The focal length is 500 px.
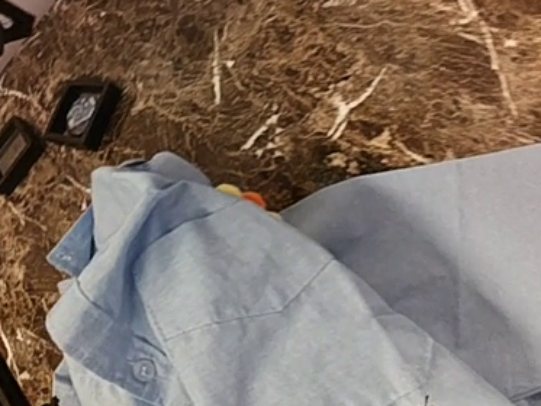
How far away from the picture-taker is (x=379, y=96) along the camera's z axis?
1.185 ft

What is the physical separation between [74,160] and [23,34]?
7.70 inches

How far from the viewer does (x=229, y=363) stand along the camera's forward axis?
217 millimetres

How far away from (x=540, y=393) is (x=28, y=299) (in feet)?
1.42

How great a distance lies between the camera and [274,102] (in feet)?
1.30

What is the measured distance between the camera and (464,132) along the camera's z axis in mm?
326

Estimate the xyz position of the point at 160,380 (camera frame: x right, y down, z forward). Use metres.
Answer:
(-0.057, 0.094, 0.246)

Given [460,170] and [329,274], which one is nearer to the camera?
[329,274]

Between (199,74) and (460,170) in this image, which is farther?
(199,74)

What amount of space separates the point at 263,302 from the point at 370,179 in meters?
0.14

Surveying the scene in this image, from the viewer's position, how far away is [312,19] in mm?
410

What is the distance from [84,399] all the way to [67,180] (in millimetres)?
267

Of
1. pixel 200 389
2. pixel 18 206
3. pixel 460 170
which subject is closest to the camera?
pixel 200 389

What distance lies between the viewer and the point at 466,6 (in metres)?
0.35

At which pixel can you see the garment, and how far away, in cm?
(369, 313), 22.8 cm

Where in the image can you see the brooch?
[238,192]

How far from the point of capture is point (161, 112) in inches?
17.41

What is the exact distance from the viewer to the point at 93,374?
246 mm

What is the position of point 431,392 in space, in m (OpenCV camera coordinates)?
(0.076, 0.088, 0.213)
